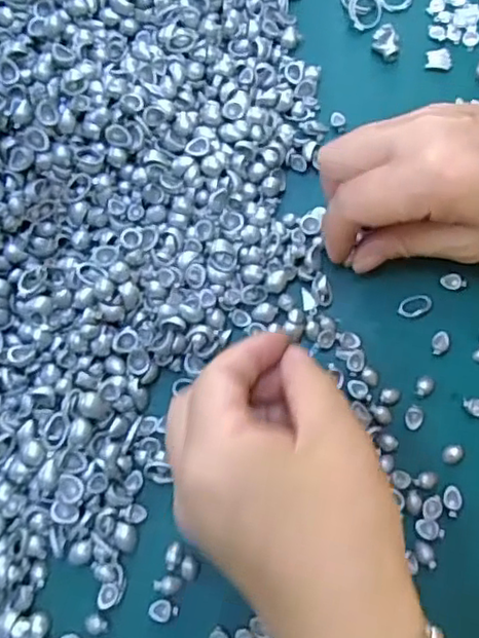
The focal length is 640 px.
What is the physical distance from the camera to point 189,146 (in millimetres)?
311

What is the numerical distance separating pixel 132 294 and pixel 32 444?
7.6 centimetres

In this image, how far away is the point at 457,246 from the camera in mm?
270

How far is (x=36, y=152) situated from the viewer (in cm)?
30.2

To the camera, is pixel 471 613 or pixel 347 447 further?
pixel 471 613

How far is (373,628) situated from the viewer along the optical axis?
0.654ft

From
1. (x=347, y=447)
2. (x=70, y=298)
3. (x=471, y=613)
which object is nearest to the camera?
(x=347, y=447)

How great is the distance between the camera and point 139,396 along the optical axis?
301 millimetres

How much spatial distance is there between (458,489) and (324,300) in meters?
0.101

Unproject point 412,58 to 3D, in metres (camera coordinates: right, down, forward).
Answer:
(0.098, -0.147, 0.336)

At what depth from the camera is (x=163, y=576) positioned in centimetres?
28.5

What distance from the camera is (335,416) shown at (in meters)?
0.236

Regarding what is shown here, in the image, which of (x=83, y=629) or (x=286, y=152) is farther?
(x=286, y=152)

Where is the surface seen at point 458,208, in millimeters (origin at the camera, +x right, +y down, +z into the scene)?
(89, -45, 248)

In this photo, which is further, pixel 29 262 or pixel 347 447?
pixel 29 262

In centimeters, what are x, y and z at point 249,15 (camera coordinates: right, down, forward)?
(0.6, -17.3, 34.4)

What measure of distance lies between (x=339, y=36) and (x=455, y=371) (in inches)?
7.87

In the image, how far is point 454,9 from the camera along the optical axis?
340mm

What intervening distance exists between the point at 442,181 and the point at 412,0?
0.551 ft

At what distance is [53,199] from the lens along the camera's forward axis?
1.026 feet

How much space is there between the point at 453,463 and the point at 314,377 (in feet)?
0.273

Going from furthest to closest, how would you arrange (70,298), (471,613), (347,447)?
(70,298) → (471,613) → (347,447)

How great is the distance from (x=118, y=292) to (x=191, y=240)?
44mm
